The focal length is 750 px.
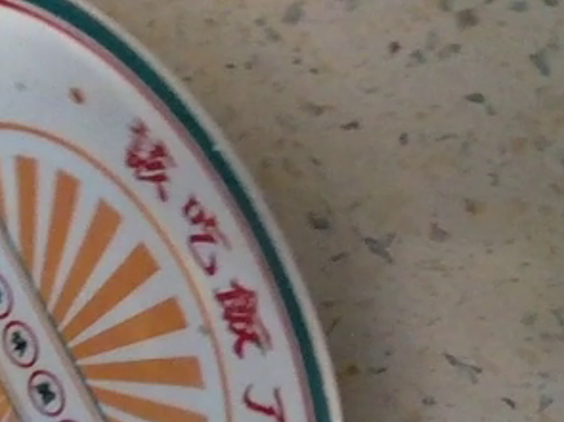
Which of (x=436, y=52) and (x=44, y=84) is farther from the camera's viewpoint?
(x=44, y=84)

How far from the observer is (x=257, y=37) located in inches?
5.16

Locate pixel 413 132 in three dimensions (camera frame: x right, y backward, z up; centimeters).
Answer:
(2.1, -12.0, 1.2)

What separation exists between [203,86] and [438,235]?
0.166ft

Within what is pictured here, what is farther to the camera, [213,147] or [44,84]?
[44,84]

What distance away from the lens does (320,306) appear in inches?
5.26

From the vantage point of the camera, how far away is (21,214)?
0.160 metres

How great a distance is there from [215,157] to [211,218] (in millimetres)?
14

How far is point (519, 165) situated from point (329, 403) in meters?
0.045

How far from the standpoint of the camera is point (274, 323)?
121 mm

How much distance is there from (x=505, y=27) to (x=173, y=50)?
2.36 inches

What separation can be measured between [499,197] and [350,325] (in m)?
0.034

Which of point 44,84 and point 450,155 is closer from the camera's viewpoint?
point 450,155

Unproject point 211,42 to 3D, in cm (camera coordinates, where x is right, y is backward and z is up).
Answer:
(-1.3, -13.6, 3.0)

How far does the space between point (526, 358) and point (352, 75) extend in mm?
53

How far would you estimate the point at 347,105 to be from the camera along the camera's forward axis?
125 mm

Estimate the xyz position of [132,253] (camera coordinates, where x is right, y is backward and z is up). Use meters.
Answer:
(-0.029, -0.146, -0.008)

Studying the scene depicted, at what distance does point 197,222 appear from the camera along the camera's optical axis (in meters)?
0.131

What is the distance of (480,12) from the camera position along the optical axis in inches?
4.41

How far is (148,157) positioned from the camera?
0.439 ft

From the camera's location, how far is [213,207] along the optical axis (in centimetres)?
12.4
